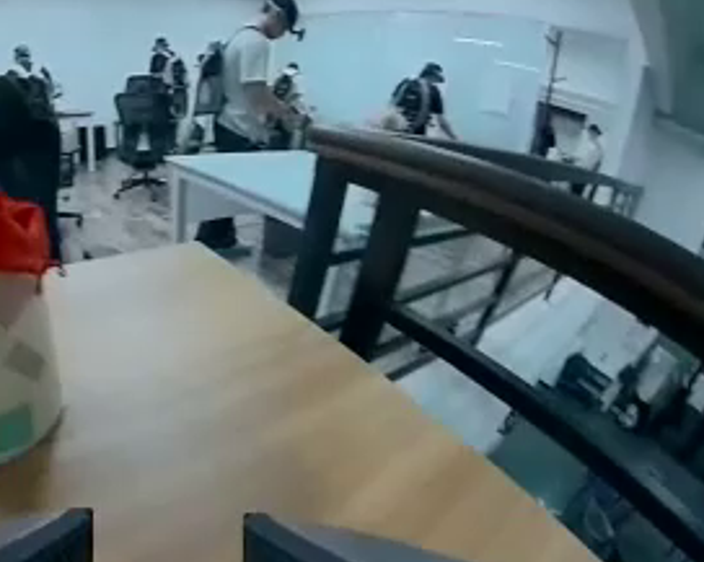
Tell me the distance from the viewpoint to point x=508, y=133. 176.0 in
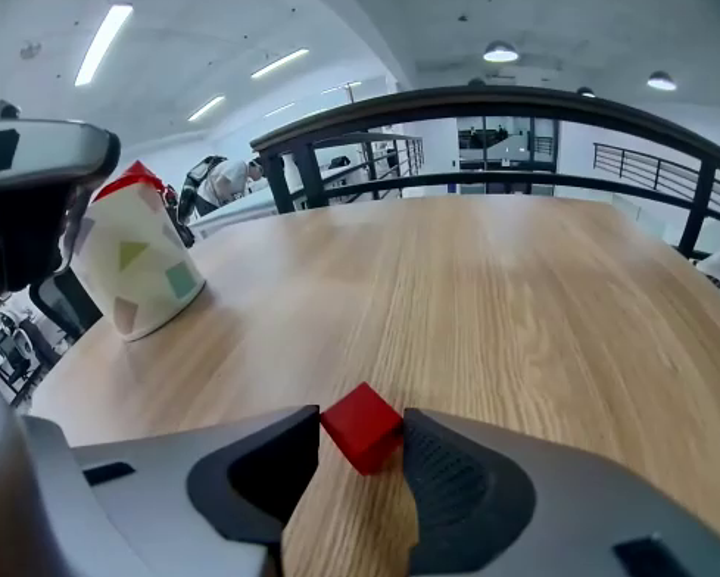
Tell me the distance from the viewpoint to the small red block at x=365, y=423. 4.0 in
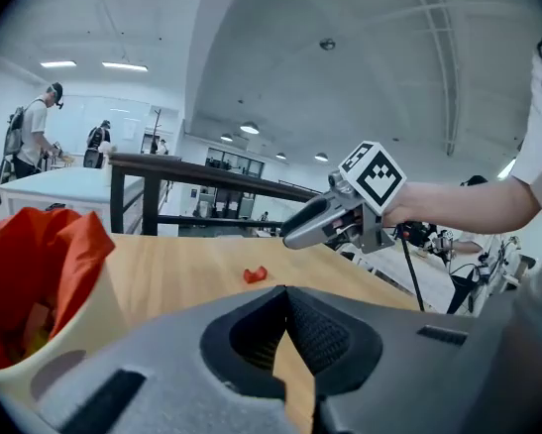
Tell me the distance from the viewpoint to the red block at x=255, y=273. 16.2 in
